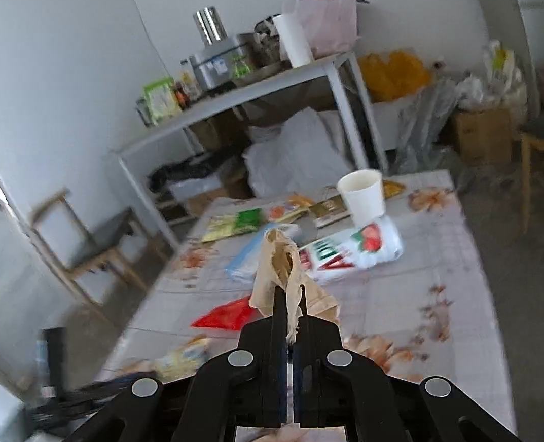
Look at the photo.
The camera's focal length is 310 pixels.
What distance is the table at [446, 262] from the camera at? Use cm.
38.0 cm.
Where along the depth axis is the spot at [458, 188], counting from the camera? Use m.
1.174 m.
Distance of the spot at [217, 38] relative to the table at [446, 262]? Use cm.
113.8 cm.
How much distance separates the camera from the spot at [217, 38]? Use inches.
42.0 in.
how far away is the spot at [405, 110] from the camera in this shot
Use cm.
146.9 cm.
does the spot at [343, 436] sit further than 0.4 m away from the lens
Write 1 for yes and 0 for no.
0
